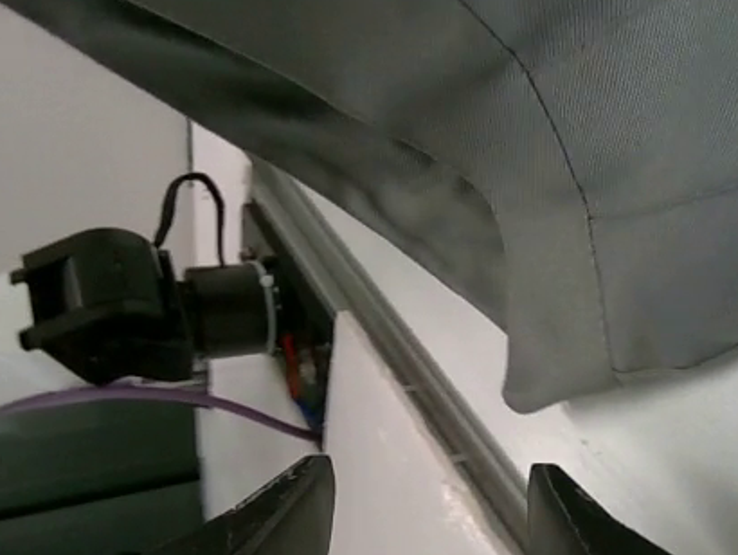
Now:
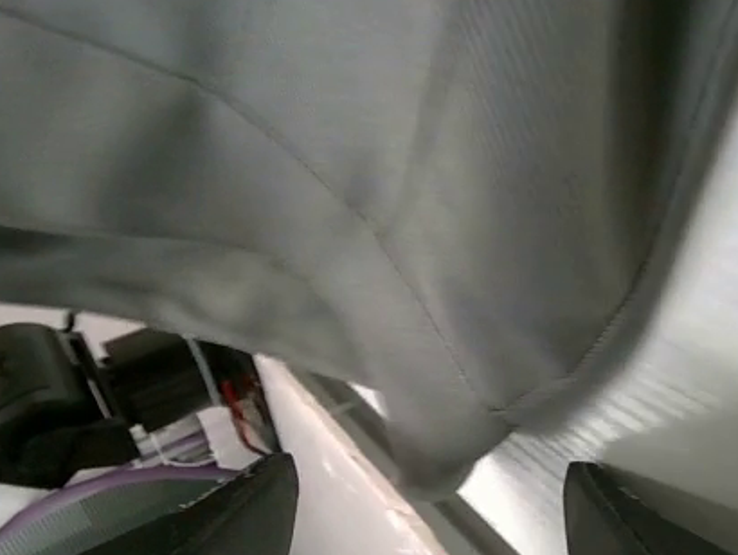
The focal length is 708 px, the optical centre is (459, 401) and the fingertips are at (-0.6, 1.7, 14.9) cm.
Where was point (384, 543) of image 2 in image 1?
[426, 511]
